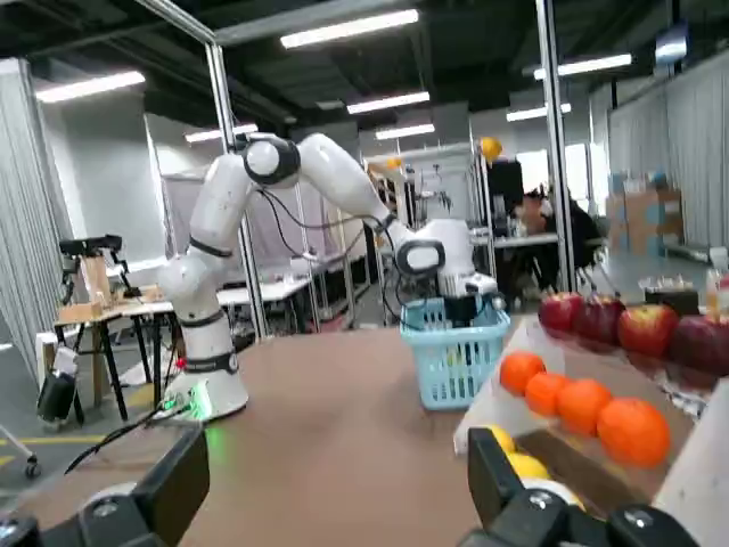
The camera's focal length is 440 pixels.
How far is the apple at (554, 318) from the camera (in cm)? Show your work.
Actual span ≈ 7.1 cm
Endpoints: (549, 333), (566, 293)
Span in pixels = sqrt((566 - 549)^2 + (333 - 293)^2) = 43 px
Depth = focal length * actual span / span in pixels = 440 * 7.1 / 43 = 72.7 cm
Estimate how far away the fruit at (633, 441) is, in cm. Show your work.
Actual span ≈ 7.4 cm
Endpoints: (633, 399), (633, 464)
Span in pixels = 464 - 399 = 65 px
Depth = focal length * actual span / span in pixels = 440 * 7.4 / 65 = 50.1 cm
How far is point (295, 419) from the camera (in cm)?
96.7
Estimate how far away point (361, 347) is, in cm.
143.8
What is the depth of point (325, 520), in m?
0.63
